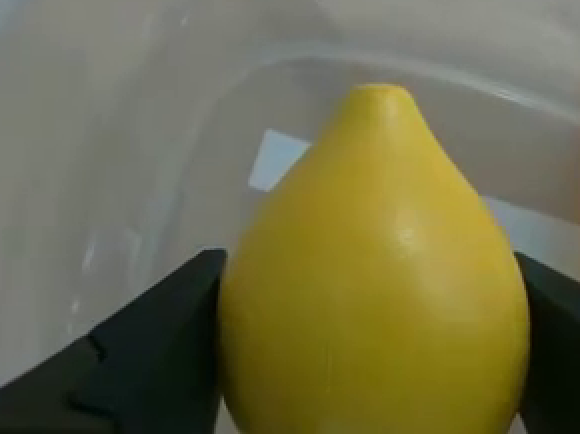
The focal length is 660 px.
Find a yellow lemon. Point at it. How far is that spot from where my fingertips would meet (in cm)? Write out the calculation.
Where the fingertips would meet: pixel (379, 281), depth ≈ 10.9 cm
Yellow lemon: pixel (375, 301), depth ≈ 8.0 cm
Ahead = object depth - fingertip depth = 8.0 - 10.9 = -2.9 cm
Right of the fingertips ≈ -0.3 cm
Down from the fingertips ≈ -0.3 cm
Distance = √(ahead² + right² + down²) = √((-2.9)² + (-0.3)² + (-0.3)²) = 2.9 cm
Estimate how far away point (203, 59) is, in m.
0.140
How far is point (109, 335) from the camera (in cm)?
7.7
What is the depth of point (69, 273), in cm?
13.7
